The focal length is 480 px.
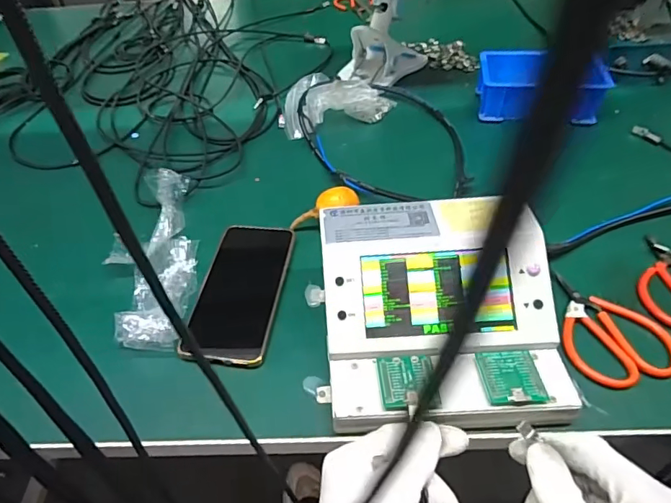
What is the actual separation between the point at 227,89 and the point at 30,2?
810 millimetres

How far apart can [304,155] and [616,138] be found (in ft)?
1.229

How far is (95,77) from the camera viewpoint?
77.6cm

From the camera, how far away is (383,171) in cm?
56.1

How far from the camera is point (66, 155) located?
67.0cm

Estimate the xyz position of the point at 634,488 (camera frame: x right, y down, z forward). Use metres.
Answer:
(0.165, 0.132, 0.284)

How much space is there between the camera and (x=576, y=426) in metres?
0.361

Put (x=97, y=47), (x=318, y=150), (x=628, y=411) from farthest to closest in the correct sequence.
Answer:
1. (x=97, y=47)
2. (x=318, y=150)
3. (x=628, y=411)

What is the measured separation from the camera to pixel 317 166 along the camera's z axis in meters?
0.583

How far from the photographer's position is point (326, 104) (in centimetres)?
63.0

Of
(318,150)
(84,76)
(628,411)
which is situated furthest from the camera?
(84,76)

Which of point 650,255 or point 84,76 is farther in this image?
point 84,76

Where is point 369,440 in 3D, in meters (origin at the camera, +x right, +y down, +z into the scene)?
(0.022, 0.126, 0.324)

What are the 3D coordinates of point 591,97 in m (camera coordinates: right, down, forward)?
(0.305, -0.185, 0.610)

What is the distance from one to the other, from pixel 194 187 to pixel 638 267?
45.3cm

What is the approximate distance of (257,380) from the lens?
40.9 centimetres

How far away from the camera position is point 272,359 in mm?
419

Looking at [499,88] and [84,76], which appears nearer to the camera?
[499,88]

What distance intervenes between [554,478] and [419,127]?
0.451 meters

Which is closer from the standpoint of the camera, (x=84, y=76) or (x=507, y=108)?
(x=507, y=108)

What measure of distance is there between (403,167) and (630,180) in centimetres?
25.2

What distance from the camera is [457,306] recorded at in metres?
0.378

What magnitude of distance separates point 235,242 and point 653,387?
0.370m
